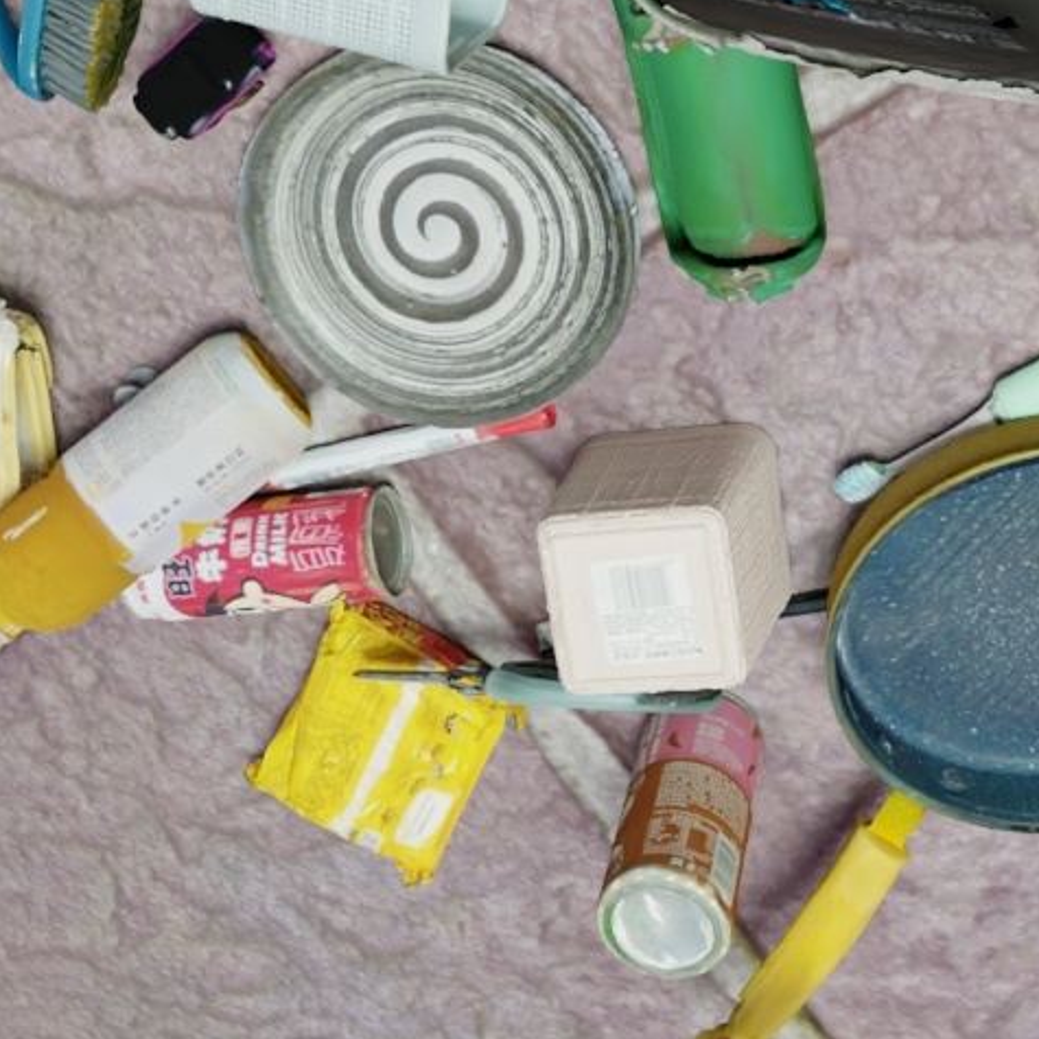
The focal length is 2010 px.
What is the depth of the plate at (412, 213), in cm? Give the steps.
Edges: (238, 230), (638, 230)
True span parallel to the image plane: about 17.3 cm
Span in the image = 638 - 238 = 400 px
Depth = focal length * true span / span in the image = 2010 * 17.3 / 400 = 86.9 cm
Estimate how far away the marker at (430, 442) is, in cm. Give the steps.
Edges: (269, 481), (557, 411)
True span parallel to the image plane: about 13.6 cm
Span in the image = sqrt((557 - 269)^2 + (481 - 411)^2) = 296 px
Depth = focal length * true span / span in the image = 2010 * 13.6 / 296 = 92.4 cm
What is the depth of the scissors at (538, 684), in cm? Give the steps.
Edges: (354, 673), (723, 696)
True span parallel to the image plane: about 16.4 cm
Span in the image = sqrt((723 - 354)^2 + (696 - 673)^2) = 370 px
Depth = focal length * true span / span in the image = 2010 * 16.4 / 370 = 89.1 cm
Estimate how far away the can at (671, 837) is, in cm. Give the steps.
Edges: (720, 699), (671, 979)
True span parallel to the image plane: about 12.7 cm
Span in the image = sqrt((720 - 671)^2 + (979 - 699)^2) = 284 px
Depth = focal length * true span / span in the image = 2010 * 12.7 / 284 = 89.9 cm
